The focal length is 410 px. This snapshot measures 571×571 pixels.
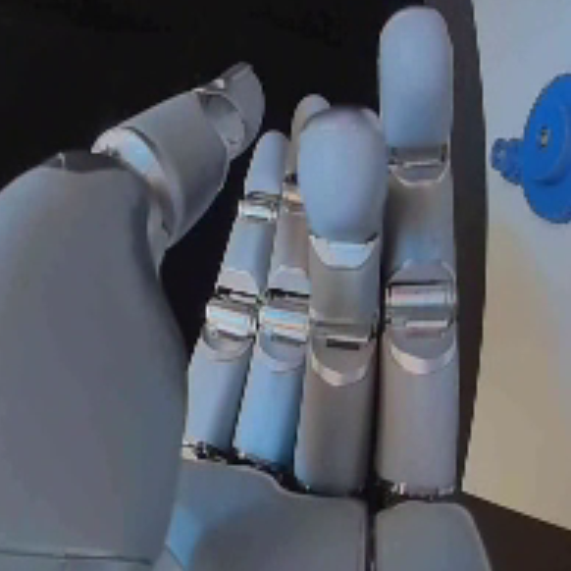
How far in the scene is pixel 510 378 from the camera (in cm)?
23.6

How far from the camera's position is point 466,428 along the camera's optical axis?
26.9cm

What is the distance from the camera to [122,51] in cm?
66.5

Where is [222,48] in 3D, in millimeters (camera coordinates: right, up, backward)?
(-104, 352, -695)

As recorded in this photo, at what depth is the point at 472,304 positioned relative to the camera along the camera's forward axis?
0.965ft

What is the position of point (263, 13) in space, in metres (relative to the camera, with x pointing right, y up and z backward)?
(-0.023, 0.416, -0.714)

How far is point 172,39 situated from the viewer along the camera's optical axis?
2.240ft

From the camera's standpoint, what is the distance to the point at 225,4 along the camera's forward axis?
0.71 m

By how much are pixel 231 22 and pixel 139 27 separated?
0.18 meters

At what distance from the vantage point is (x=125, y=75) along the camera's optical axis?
66.1 centimetres

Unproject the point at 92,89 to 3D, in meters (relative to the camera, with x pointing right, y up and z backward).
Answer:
(-0.346, 0.292, -0.648)

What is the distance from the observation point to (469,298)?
11.83 inches

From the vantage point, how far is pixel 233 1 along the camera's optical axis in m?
0.71
